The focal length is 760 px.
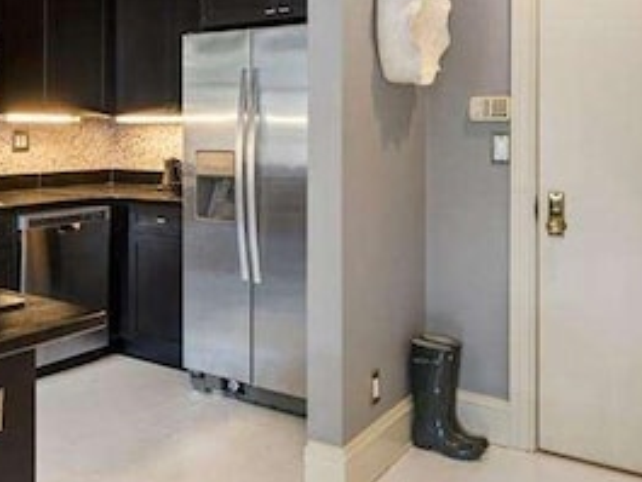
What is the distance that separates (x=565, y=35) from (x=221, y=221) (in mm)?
1694

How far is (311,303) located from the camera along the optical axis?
2841mm

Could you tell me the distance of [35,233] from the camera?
12.1 ft

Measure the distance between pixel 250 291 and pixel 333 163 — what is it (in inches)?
43.5

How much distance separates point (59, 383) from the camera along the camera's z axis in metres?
3.84

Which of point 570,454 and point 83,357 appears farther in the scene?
point 83,357

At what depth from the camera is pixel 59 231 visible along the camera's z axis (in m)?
3.83

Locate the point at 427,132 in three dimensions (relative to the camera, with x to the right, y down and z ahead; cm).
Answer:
(45, -49, 342)

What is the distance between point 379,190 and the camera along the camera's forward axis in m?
3.02

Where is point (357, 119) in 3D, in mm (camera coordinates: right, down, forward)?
(121, -446, 2797)

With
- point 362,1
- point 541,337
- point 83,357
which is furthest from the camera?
point 83,357

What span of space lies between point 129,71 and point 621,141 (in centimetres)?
267

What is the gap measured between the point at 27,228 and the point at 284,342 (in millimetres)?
1388

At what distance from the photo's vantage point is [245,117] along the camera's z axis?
3.45 meters

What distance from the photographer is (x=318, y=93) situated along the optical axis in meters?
2.73

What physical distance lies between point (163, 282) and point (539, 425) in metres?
1.92

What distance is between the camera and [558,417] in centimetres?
333

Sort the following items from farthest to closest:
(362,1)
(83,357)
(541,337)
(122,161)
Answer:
(122,161)
(83,357)
(541,337)
(362,1)

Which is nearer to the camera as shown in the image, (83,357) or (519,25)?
(519,25)

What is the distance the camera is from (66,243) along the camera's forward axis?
3.89 metres

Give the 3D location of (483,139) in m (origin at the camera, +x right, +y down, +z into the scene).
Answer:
(0.66, -0.44, 3.32)

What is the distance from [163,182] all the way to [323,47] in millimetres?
2287

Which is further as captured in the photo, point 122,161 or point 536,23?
point 122,161
